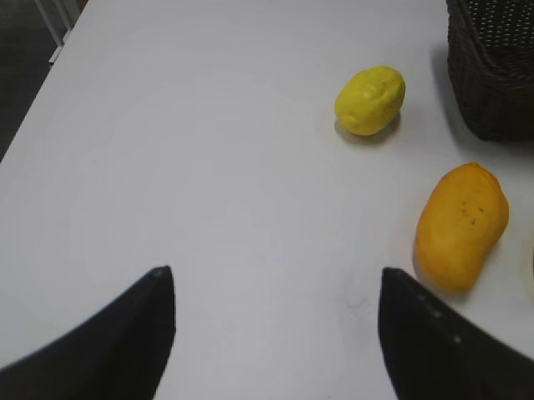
In the real scene, the basket at (492,75) and the lemon at (371,100) are separated by 10.6 centimetres, point to point.
The camera sees the lemon at a depth of 40.9 centimetres.
Width-wise, the lemon comes in at 8.0 centimetres.
